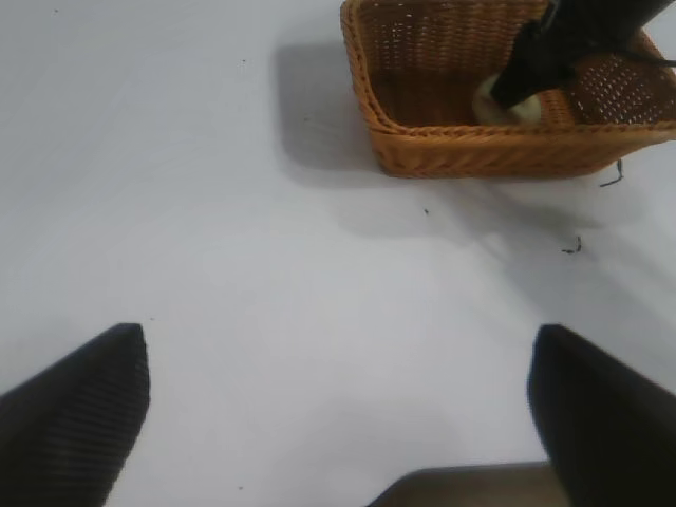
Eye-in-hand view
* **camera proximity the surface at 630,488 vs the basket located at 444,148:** the surface at 630,488
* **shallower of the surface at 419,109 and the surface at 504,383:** the surface at 504,383
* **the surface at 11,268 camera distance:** 36.0 cm
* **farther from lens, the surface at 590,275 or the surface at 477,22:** the surface at 477,22
